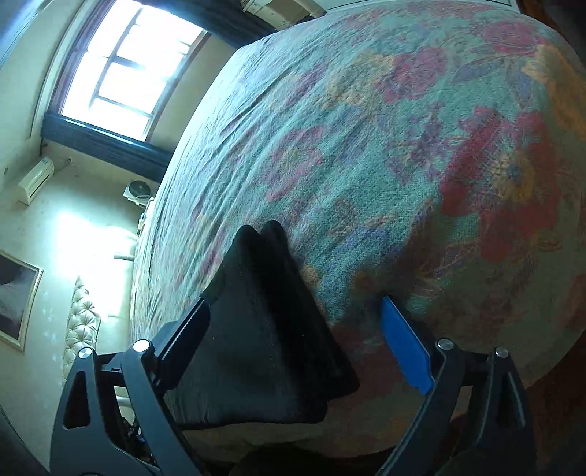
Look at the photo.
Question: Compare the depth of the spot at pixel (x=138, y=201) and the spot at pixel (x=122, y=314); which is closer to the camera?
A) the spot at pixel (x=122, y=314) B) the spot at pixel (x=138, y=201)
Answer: A

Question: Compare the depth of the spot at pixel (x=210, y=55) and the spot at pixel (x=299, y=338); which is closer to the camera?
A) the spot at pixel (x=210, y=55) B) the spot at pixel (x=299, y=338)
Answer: B

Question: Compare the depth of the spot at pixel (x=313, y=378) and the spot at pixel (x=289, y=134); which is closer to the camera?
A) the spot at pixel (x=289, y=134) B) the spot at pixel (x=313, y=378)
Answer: B

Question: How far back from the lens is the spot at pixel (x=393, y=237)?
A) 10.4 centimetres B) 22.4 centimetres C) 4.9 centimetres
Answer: A

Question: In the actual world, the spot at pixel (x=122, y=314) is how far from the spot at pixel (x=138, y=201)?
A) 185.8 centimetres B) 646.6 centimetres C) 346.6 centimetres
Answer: A

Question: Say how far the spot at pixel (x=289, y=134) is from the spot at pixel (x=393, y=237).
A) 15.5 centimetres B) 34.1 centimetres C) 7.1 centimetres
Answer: A

